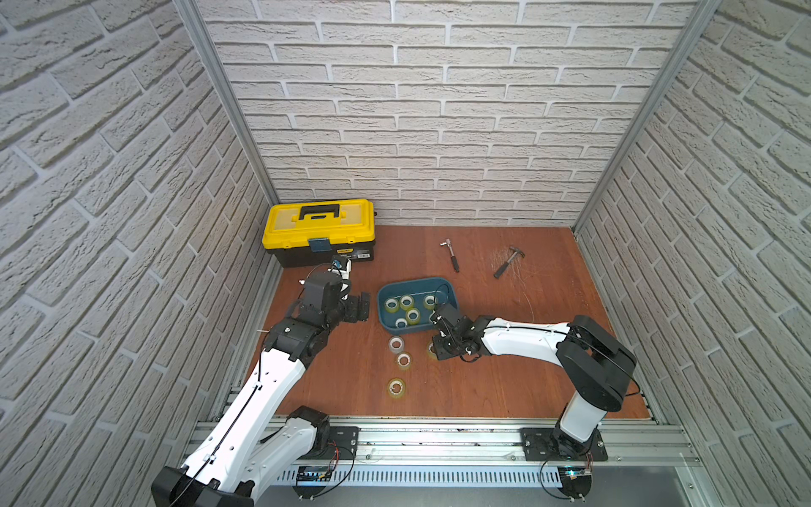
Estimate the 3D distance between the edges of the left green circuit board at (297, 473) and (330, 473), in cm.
9.1
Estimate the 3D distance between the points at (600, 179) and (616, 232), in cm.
19.9
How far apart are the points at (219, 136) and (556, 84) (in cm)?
95.0
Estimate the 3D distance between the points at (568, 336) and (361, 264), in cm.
75.9
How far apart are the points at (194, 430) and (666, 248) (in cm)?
131.7
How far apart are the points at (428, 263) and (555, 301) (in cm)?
44.9
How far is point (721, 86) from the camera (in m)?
0.680
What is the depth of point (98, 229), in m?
0.519
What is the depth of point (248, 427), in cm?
42.0
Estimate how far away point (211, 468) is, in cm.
38.8
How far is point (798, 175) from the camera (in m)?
0.534
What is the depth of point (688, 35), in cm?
73.8
